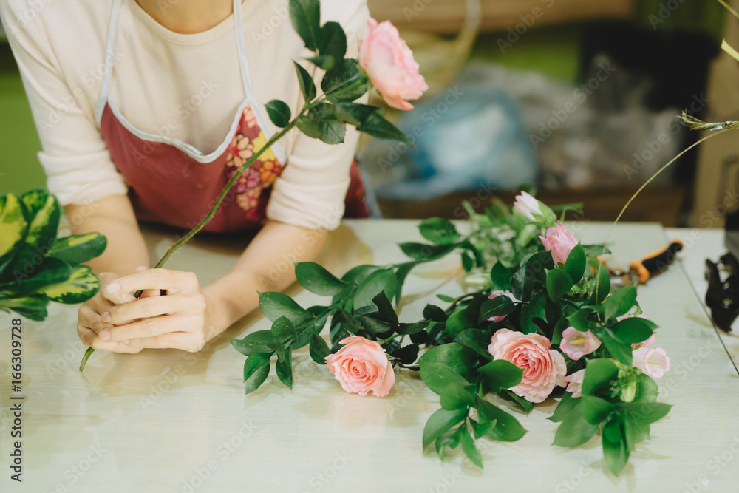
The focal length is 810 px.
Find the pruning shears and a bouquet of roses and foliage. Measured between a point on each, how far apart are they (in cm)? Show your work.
Pruning shears: pixel (646, 264), depth: about 133.3 cm
Bouquet of roses and foliage: pixel (485, 334), depth: about 101.9 cm
Difference across the image: about 32.3 cm
Depth difference = 133.3 - 101.9 = 31.4 cm
Distance = sqrt(difference across the image^2 + depth difference^2) = sqrt(32.3^2 + 31.4^2) = 45.0 cm
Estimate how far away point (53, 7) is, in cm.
121.7
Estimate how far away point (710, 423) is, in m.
1.01
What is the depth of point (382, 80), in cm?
85.8
